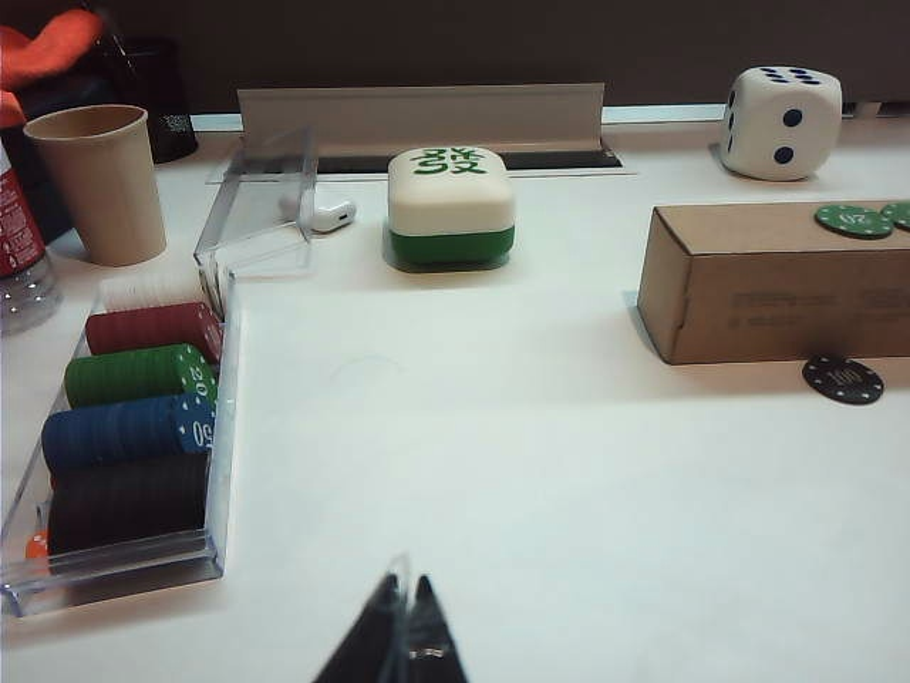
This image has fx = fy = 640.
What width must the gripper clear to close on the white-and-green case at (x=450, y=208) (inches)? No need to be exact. around 3 inches
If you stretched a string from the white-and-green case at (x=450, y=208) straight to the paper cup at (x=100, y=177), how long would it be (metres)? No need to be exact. around 0.22 metres
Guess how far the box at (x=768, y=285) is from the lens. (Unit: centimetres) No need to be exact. around 33 centimetres
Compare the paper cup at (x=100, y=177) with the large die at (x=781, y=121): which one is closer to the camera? the paper cup
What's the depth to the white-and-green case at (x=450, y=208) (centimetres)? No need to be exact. around 42 centimetres
